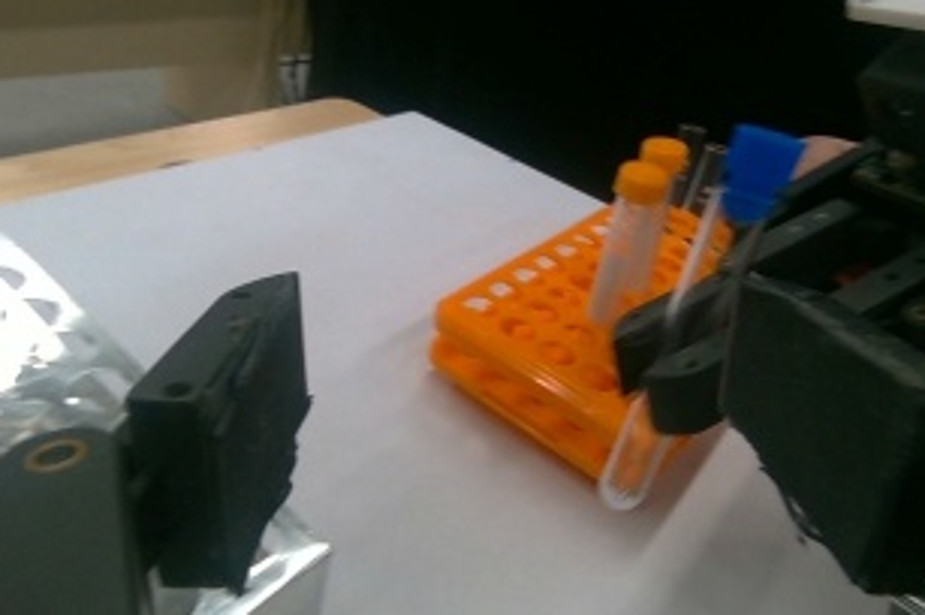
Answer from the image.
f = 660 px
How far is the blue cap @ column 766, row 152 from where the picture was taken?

0.15 m.

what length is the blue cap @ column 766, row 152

0.02 m.

